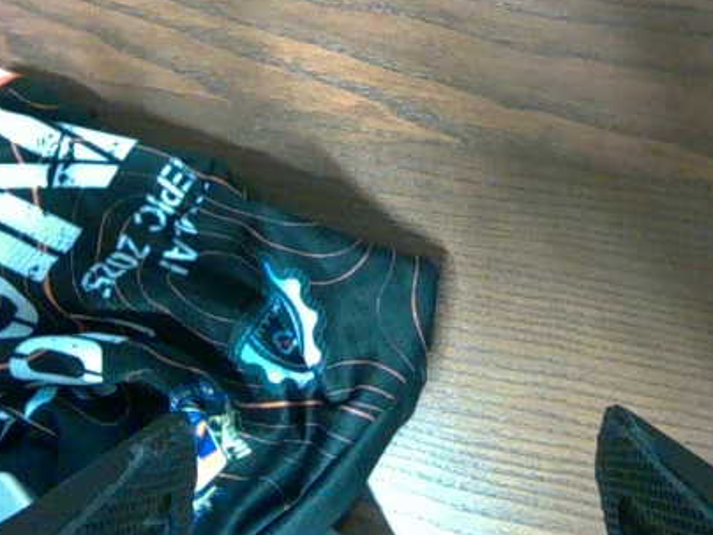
forward gap from the gripper tips along the approach axis to the fabric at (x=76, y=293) (inches)	4.4
the fabric left/right of gripper	left
